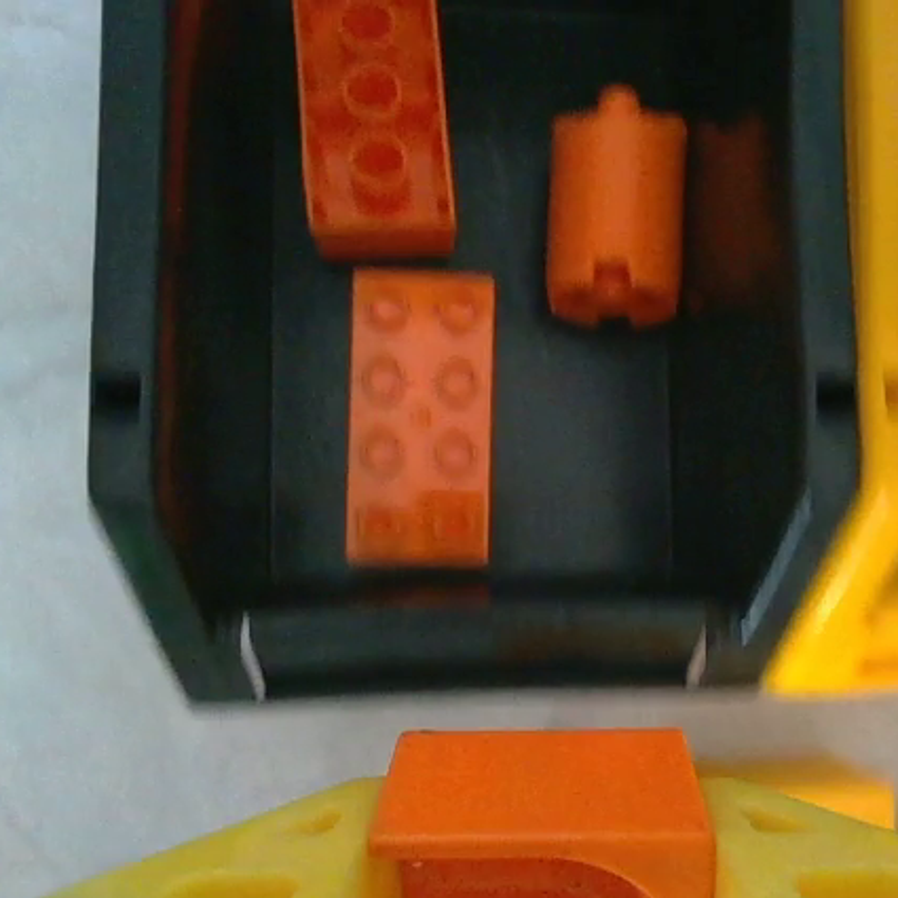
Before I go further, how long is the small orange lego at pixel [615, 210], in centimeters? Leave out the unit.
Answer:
5.0
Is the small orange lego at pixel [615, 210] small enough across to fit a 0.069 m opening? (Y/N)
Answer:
Y
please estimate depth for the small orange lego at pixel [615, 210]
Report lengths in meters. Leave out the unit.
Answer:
0.180
